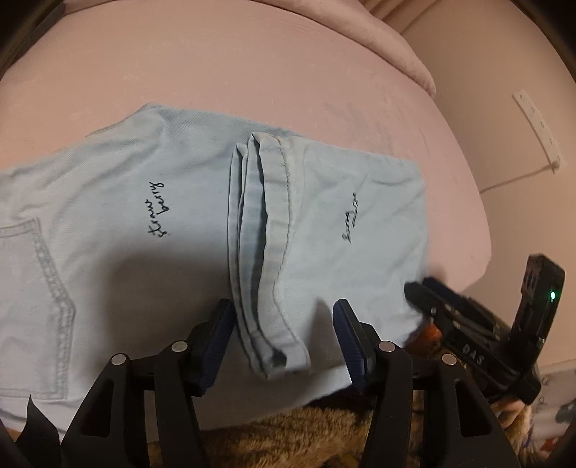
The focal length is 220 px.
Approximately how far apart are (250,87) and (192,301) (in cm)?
17.4

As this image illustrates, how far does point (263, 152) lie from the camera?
11.5 cm

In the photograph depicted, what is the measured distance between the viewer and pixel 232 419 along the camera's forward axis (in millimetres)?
87

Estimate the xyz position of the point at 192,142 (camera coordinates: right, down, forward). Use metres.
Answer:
(-0.053, -0.058, 0.106)

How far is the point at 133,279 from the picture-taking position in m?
0.084

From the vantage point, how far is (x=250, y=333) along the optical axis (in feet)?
0.335

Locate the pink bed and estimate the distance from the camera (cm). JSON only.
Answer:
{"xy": [252, 72], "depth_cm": 16.3}

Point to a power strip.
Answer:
[538, 126]

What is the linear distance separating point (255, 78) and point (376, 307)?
0.726 ft

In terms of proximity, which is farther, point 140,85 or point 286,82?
point 286,82

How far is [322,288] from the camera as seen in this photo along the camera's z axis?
12.8 centimetres

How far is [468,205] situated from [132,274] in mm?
535

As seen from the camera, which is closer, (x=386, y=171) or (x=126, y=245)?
(x=126, y=245)

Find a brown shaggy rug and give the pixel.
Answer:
[288, 432]

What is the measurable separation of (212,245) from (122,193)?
54 mm

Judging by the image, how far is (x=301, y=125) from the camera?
0.167m

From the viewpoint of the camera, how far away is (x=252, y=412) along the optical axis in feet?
0.307

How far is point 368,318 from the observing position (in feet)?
0.469

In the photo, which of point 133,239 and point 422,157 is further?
point 422,157

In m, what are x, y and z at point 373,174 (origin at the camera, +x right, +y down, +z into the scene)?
(0.071, -0.059, 0.165)
